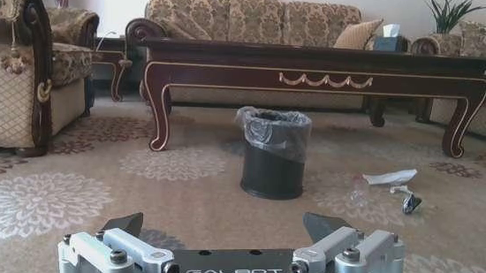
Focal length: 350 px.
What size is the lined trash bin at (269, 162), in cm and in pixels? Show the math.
Actual size ≈ 31.9 cm
Opposite edges: (266, 197), (275, 111)
Size in the image = sqrt((275 - 266)^2 + (197 - 111)^2) = 86 px
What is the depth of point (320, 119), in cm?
259.7
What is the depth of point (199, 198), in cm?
114.9
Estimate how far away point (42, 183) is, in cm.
118.8
